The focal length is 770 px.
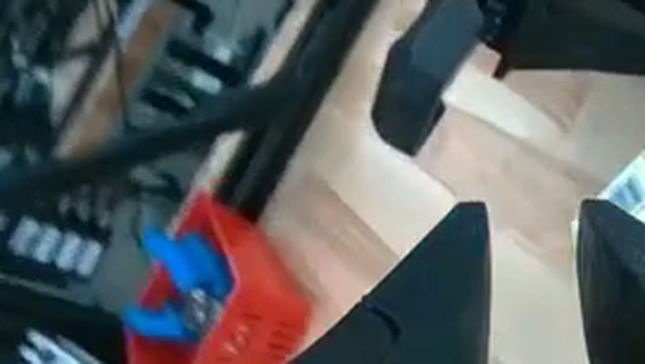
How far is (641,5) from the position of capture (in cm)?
27.9

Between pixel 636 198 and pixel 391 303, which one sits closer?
pixel 391 303

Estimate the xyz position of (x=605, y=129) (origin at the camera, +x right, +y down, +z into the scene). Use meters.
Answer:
(0.121, -0.022, 0.318)

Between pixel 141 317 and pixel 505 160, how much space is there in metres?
0.292

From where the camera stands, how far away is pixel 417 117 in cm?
25.2

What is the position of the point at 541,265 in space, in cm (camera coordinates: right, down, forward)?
(9.3, 3.6, 32.3)

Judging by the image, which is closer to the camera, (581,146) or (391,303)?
(391,303)

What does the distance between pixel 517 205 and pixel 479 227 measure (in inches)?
10.43

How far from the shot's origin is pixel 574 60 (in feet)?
0.945

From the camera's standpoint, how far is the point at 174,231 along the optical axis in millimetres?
582

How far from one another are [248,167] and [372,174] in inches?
6.22

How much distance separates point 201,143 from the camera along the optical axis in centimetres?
58.8

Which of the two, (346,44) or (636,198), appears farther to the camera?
(346,44)

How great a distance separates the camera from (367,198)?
48.1 centimetres

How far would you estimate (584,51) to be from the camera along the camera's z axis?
0.283m

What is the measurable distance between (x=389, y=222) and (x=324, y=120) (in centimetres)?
16.0

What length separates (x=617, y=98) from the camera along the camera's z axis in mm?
319

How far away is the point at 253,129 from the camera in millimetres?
601

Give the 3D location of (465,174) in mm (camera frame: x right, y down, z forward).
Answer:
(75, -4, 400)

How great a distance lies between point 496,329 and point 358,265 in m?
0.139

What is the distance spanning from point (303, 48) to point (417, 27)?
1.292 ft

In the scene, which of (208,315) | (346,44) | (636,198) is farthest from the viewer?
(346,44)

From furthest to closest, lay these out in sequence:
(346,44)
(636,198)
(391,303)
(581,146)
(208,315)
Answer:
(346,44) > (208,315) > (581,146) > (636,198) > (391,303)
